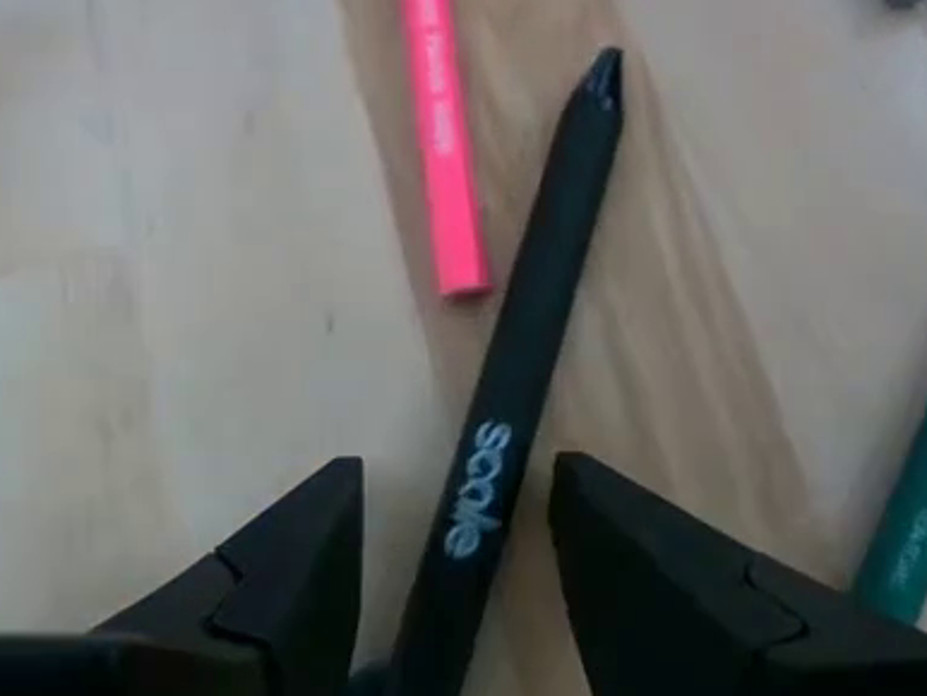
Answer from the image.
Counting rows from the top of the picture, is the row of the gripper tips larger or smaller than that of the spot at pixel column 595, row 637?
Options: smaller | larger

smaller

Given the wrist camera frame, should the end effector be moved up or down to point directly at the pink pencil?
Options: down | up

up

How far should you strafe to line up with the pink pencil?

left 0.2 cm

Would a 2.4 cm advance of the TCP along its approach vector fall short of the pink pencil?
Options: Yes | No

Yes

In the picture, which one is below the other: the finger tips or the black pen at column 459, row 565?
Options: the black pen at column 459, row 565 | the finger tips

the black pen at column 459, row 565

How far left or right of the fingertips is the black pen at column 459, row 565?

left 0.1 cm

